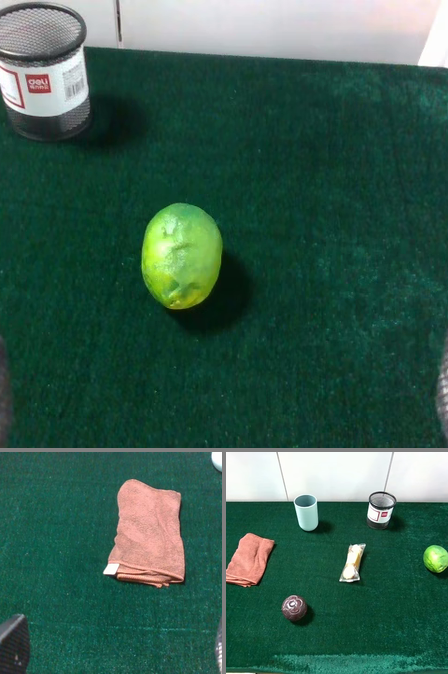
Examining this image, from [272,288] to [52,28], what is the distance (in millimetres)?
377

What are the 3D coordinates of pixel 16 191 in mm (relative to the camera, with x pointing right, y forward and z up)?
(-219, 489, 34)

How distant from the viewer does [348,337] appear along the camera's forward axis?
39.5 cm

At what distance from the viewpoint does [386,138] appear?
57.9 cm

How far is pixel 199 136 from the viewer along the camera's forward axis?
56.4cm

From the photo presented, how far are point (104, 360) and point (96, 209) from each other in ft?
0.547

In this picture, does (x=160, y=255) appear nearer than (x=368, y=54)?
Yes

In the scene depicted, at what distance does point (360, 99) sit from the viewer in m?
0.634

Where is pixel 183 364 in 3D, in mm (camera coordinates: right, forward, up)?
(-32, 371, -110)

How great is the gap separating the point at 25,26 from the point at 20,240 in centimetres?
24.9

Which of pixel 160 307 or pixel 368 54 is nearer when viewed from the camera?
pixel 160 307

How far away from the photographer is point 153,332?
0.388 meters

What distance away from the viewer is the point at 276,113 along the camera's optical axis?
60.6 centimetres

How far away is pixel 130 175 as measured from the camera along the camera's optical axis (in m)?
0.514

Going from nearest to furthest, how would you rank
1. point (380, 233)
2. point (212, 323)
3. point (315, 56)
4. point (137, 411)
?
point (137, 411)
point (212, 323)
point (380, 233)
point (315, 56)

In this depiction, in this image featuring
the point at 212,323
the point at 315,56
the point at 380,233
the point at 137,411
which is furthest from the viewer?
the point at 315,56

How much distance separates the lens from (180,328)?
1.289ft

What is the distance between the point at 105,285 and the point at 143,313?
0.151 feet

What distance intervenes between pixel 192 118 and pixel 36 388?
1.185 ft

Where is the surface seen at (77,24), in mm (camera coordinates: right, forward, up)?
(-163, 510, 223)

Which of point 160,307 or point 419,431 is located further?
point 160,307

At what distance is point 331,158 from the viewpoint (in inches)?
21.73

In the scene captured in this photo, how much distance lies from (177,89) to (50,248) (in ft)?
0.964
